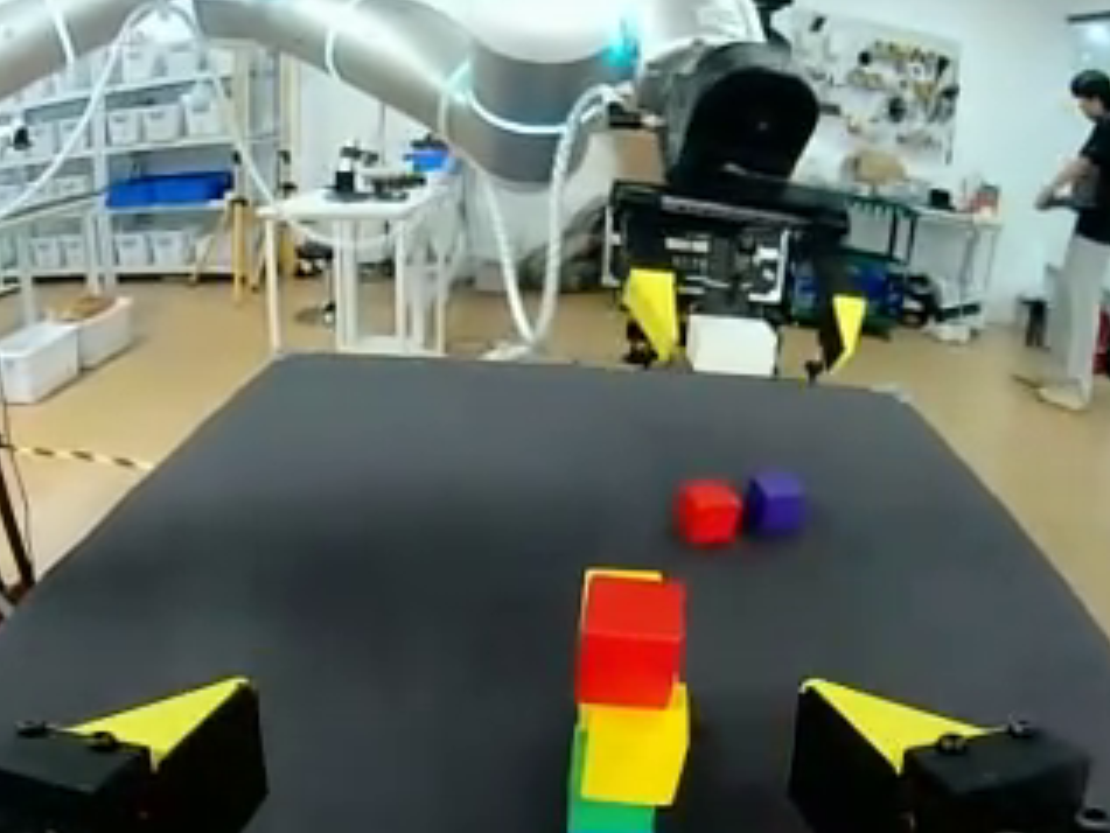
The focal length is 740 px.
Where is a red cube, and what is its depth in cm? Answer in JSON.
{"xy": [639, 617], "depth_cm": 21.6}
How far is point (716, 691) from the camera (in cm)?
34.8
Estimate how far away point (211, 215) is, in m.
4.184
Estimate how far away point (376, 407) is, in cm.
65.0
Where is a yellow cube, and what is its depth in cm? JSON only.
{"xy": [639, 747], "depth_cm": 20.7}
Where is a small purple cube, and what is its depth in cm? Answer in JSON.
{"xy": [779, 495], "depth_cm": 48.1}
